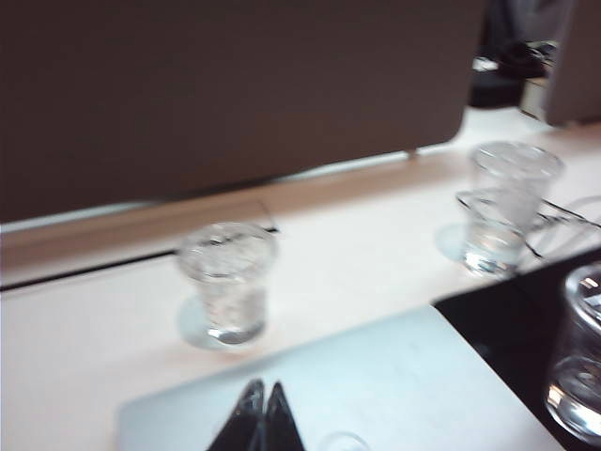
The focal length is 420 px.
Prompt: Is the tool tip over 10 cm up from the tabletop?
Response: yes

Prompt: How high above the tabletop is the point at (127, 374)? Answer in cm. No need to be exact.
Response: It's 0 cm up.

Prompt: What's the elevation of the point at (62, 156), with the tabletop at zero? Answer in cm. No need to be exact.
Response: Its height is 11 cm.

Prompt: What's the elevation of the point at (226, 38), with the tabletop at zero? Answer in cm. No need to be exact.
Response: It's 24 cm up.

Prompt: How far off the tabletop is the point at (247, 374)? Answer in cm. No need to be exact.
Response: Its height is 2 cm.

